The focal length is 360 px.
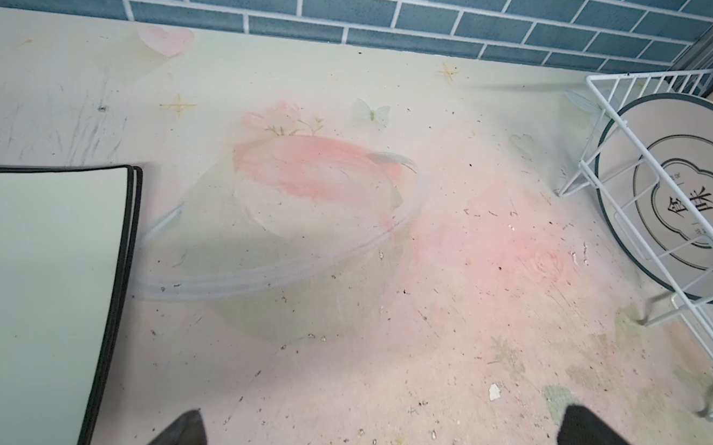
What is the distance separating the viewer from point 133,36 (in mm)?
393

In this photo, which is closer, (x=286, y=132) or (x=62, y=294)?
(x=62, y=294)

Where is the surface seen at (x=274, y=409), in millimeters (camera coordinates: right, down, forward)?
(-53, 116, 248)

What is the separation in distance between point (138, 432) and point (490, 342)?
254mm

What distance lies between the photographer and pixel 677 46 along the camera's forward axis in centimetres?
59.7

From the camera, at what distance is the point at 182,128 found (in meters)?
0.347

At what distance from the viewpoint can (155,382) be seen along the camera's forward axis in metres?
0.243

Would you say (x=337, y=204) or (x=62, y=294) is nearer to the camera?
(x=62, y=294)

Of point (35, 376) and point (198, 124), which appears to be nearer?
point (35, 376)

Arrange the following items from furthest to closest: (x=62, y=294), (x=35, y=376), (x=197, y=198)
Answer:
(x=197, y=198), (x=62, y=294), (x=35, y=376)

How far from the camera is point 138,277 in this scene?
27.3 centimetres

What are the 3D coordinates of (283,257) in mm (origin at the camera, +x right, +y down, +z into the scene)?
(-59, 27, 302)

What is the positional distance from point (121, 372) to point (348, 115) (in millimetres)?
287

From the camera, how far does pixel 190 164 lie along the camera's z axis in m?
0.329

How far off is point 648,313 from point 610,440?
36.1cm

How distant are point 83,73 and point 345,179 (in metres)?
0.261

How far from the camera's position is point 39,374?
0.761 ft

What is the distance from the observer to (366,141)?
1.263 ft

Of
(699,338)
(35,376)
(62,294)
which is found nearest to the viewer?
(35,376)

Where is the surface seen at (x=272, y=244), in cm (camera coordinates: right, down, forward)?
(-6.9, 1.7, 30.6)

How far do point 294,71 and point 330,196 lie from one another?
0.536ft

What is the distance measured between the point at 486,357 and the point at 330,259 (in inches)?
5.87

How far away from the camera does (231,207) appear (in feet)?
1.034
